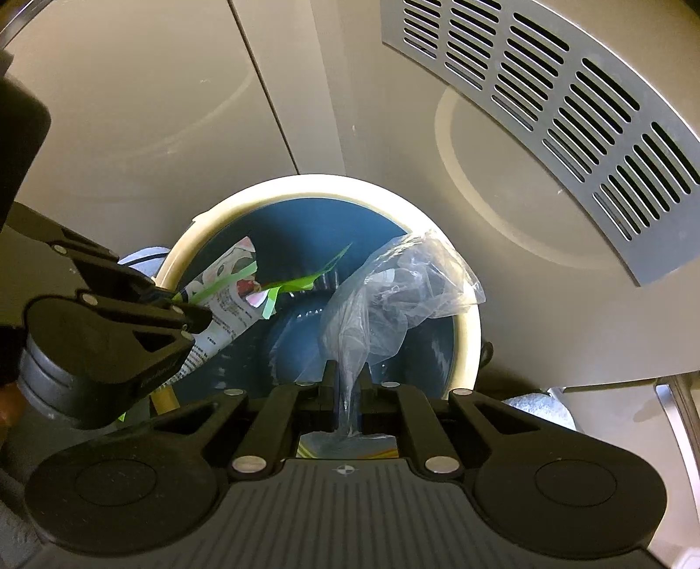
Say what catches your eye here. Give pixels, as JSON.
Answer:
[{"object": "crumpled clear plastic bag", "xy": [394, 298]}]

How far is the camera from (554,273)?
0.643 ft

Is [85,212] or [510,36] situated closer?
[510,36]

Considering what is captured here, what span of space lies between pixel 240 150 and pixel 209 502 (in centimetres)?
35.4

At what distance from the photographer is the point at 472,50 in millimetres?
135

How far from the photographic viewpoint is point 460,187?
0.25 meters

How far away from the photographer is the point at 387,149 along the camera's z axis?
0.31m

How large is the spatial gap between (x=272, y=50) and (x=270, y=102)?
0.208 feet

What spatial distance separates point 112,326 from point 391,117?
271 mm

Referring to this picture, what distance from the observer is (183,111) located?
23.9 cm

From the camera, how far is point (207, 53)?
0.20 metres

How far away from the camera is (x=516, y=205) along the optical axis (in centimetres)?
19.7

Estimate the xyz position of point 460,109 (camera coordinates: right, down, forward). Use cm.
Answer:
(7.3, -12.2, 18.2)

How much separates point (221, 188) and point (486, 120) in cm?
30.0

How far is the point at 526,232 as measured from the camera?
20.2cm

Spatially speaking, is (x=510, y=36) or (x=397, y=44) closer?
(x=510, y=36)

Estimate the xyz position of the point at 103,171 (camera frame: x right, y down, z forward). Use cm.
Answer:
(-22.9, -11.4, 22.5)

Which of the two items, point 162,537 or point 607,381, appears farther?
point 607,381
